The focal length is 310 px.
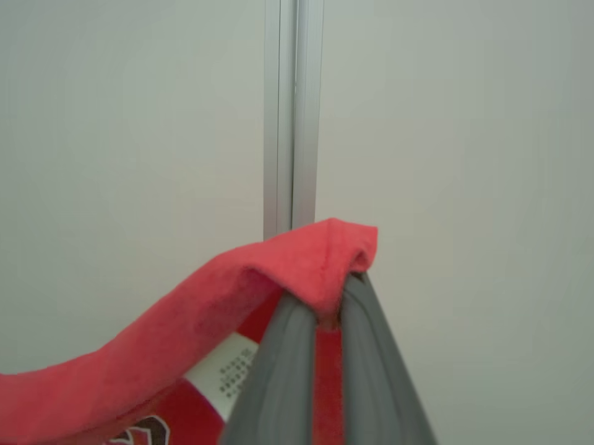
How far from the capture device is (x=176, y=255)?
17.54 inches

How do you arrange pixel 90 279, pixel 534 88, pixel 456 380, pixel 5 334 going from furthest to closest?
pixel 5 334 → pixel 90 279 → pixel 456 380 → pixel 534 88

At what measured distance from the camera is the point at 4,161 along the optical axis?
49.0cm

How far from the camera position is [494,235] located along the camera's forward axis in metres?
0.34

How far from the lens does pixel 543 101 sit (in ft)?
1.03

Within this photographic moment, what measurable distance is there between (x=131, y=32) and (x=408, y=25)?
0.36m

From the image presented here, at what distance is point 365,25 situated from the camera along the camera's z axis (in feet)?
1.14

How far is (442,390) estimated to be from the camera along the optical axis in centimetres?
39.0

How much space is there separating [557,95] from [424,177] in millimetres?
178

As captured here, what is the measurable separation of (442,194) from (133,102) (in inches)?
16.63

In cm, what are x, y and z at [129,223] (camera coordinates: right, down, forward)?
(-23.5, 0.1, 45.4)

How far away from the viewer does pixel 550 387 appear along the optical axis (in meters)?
0.35

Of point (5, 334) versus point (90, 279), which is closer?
point (90, 279)

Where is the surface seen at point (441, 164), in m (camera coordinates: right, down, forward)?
(0.174, -0.070, 0.348)

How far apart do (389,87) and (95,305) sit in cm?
52.4

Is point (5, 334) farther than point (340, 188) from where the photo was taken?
Yes

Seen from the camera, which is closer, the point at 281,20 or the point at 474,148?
the point at 474,148

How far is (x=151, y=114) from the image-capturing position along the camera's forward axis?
16.72 inches

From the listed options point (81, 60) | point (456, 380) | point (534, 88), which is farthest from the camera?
point (81, 60)

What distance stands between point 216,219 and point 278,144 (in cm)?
13.1

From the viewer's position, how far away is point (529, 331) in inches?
13.81

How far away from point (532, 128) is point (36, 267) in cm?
72.7

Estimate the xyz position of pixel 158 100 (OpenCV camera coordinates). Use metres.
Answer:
(-0.183, -0.163, 0.421)
